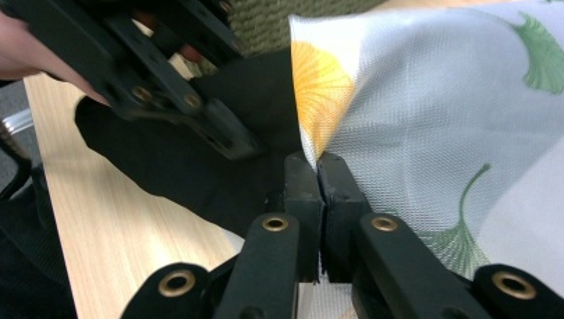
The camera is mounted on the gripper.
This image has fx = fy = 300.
Of the two, the surface at (73, 198) and the bag near (443, 116), which is closest to the camera? Answer in a sentence.
Out of the surface at (73, 198) and the bag near (443, 116), closest to the camera is the bag near (443, 116).
What is the depth value of the surface at (139, 259) (metres)? Answer in a sentence.
The distance between the lens and the surface at (139, 259) is 0.231 metres.
How far is the surface at (109, 307) away from the bag near (443, 116) (metres)? Answer in a sentence.
Going straight from the surface at (109, 307) to the bag near (443, 116) covers 0.250 metres.
For this image, determine the depth of the surface at (109, 307). Measure in metres. Answer in a sentence.
The depth of the surface at (109, 307) is 0.216 metres.
Which is the more faraway one, the surface at (465, 78) or the surface at (379, 63)? Answer in a sentence.
Looking at the surface at (465, 78) and the surface at (379, 63), the one further back is the surface at (465, 78).
